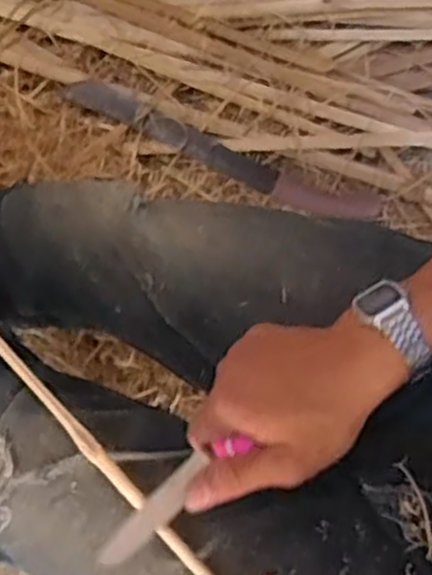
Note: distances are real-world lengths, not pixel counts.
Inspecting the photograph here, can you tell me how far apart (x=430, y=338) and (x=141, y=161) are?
517 mm

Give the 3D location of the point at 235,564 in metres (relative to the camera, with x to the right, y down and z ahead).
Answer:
(0.013, 0.169, 0.498)

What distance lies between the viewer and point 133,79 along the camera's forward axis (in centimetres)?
90.3

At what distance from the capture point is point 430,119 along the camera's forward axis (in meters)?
0.901

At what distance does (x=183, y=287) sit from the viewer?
0.594 m

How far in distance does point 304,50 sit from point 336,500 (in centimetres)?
61.7

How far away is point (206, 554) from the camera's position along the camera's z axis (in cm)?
50.0

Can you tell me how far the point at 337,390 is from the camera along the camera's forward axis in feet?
1.508

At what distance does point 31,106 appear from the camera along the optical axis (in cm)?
88.8

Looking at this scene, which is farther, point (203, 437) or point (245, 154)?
point (245, 154)

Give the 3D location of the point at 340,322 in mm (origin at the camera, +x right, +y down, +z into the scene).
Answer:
(80, 21, 482)

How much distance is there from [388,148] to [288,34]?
8.25 inches

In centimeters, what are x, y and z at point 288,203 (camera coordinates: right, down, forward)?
(8.5, -9.9, 86.8)

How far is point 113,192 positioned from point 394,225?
396 millimetres

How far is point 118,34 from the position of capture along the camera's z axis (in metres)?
0.926

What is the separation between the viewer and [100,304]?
0.637m

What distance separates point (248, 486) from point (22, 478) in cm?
15.7

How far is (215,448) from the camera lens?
19.34 inches

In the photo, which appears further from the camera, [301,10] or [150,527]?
[301,10]

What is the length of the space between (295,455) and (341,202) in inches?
19.17
